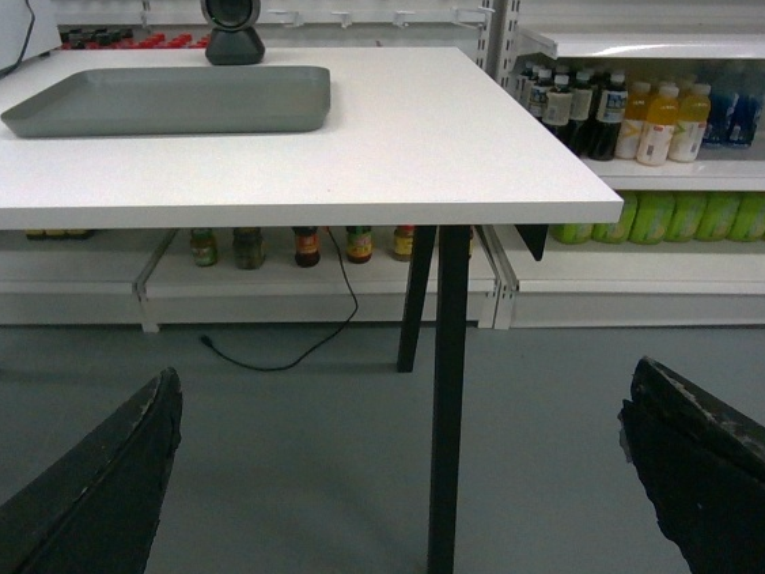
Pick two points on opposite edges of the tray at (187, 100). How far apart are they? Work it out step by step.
Real size ≈ 37.0 cm
Edge pixels: (19, 104), (329, 98)
Size in pixels = sqrt((329 - 19)^2 + (104 - 98)^2) = 310 px
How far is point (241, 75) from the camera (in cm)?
79.2
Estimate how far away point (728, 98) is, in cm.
142.6
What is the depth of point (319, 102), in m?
0.703
